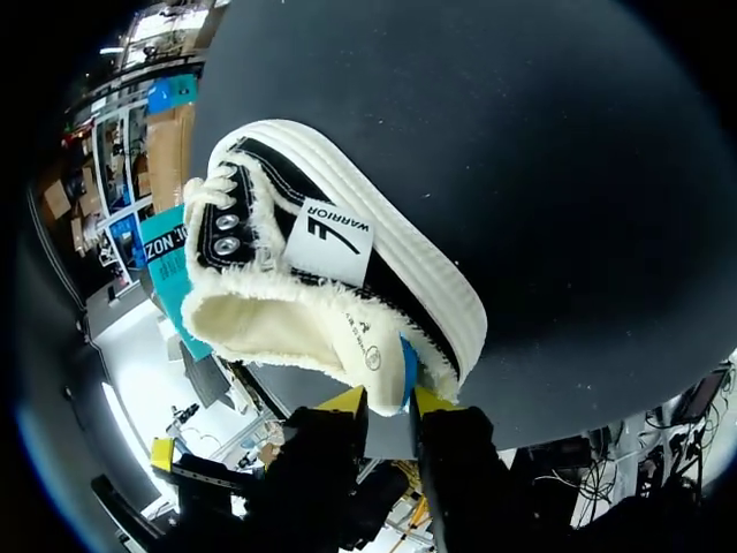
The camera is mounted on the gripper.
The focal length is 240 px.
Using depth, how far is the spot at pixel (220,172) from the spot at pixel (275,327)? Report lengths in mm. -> 103 millimeters
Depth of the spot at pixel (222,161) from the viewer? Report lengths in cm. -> 11.5 centimeters
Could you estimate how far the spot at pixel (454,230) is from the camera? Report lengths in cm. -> 11.7 centimeters
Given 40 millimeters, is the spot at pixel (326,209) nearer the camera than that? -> No
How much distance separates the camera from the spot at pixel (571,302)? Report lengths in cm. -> 9.3 centimeters
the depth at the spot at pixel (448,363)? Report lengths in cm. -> 10.3 centimeters
